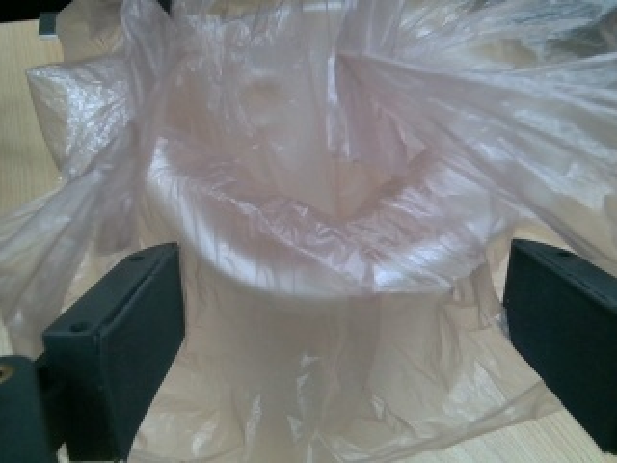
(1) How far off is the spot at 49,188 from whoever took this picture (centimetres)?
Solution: Roughly 30.7 cm from the viewpoint.
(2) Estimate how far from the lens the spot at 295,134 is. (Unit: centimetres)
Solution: Roughly 10.8 cm.
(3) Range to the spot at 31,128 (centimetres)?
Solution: Roughly 34.4 cm.
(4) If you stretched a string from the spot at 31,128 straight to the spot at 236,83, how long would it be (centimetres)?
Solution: About 32.4 cm.
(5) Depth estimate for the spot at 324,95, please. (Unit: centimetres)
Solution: It's 10.5 cm away.
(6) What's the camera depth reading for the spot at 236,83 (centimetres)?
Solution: Maybe 10.3 cm.
